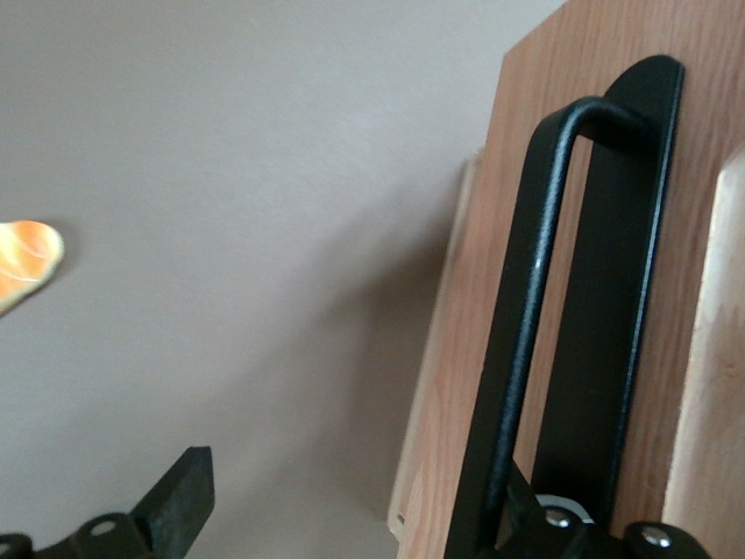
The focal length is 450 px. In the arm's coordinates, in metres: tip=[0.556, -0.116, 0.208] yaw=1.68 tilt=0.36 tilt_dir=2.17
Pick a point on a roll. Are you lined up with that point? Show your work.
Roll: pixel (25, 262)
Going straight down, the gripper lands at: (280, 357)
Gap right in the picture ≈ -0.157 m
Gap up in the picture ≈ 0.070 m
Picture right, in the arm's axes = (cos(yaw), sin(yaw)) = (cos(1.68), sin(1.68)) = (-0.109, 0.994)
Picture up, in the arm's axes = (-sin(yaw), cos(yaw)) = (-0.994, -0.109)
Move = gap right × picture right + gap up × picture up = -0.157 × (-0.109, 0.994) + 0.070 × (-0.994, -0.109) = (-0.052, -0.164) m
Target = tip + move = (0.556, -0.116) + (-0.052, -0.164) = (0.504, -0.280) m
Distance to move = √((-0.052)² + (-0.164)²) = 0.172 m
Lined up (within 0.02 m)? 0.172 ≥ 0.02, so no
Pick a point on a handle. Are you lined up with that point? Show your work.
Handle: pixel (523, 303)
Going straight down, the gripper lands at: (280, 357)
Gap right in the picture ≈ 0.034 m
Gap up in the picture ≈ 0.048 m
Picture right, in the arm's axes = (cos(yaw), sin(yaw)) = (cos(1.68), sin(1.68)) = (-0.109, 0.994)
Picture up, in the arm's axes = (-sin(yaw), cos(yaw)) = (-0.994, -0.109)
Move = gap right × picture right + gap up × picture up = 0.034 × (-0.109, 0.994) + 0.048 × (-0.994, -0.109) = (-0.051, 0.029) m
Target = tip + move = (0.556, -0.116) + (-0.051, 0.029) = (0.505, -0.087) m
Distance to move = √((-0.051)² + 0.029²) = 0.059 m
Lined up (within 0.02 m)? 0.059 ≥ 0.02, so no
